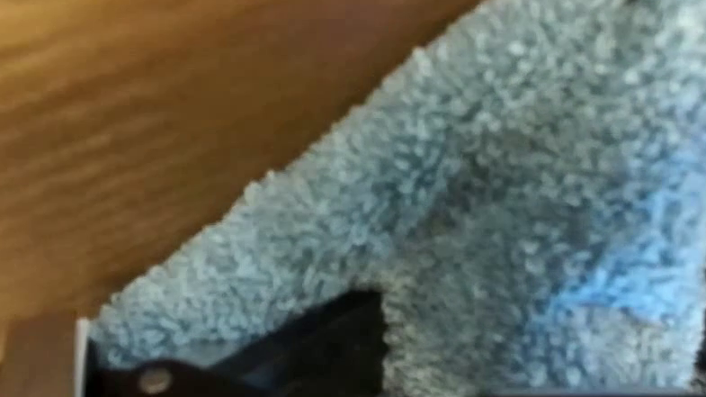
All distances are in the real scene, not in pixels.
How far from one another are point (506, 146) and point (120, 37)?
0.067 meters

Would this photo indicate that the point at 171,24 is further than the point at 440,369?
No

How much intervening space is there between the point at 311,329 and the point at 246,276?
0.015 meters

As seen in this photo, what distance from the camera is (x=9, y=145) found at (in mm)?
117

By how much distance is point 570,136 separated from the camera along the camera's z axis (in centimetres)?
10.9

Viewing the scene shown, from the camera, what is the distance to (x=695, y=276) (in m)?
0.118

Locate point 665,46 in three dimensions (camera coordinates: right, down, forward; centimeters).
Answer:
(4.9, -2.4, 9.9)

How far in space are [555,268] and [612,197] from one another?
0.66 inches

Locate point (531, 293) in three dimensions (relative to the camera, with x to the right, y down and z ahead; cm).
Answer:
(3.3, 1.8, 12.1)

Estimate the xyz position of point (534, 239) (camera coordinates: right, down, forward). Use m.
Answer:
(0.033, 0.007, 0.117)

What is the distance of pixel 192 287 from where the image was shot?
0.389ft

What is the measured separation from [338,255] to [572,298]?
0.145 feet

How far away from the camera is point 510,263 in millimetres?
120

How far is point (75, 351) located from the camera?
0.103 m

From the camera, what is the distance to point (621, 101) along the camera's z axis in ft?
0.339

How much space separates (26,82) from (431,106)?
6.8cm

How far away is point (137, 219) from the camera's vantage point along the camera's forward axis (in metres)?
0.124

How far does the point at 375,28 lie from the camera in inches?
4.51

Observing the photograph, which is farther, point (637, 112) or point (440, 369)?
point (440, 369)

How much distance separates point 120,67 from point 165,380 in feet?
0.171
